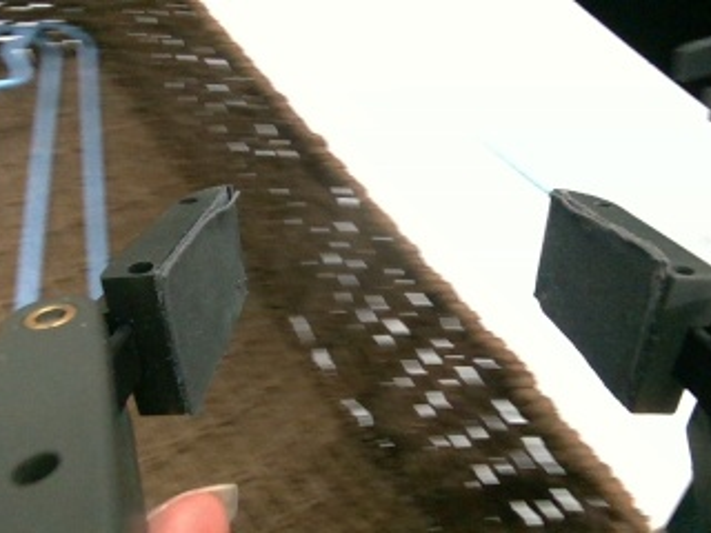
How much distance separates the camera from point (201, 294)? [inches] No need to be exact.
4 inches
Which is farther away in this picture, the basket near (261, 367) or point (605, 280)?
the basket near (261, 367)
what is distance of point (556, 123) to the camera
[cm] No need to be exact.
43 centimeters
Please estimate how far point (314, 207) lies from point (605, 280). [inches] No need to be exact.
4 inches
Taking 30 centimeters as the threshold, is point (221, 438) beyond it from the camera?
no
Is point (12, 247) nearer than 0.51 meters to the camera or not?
yes
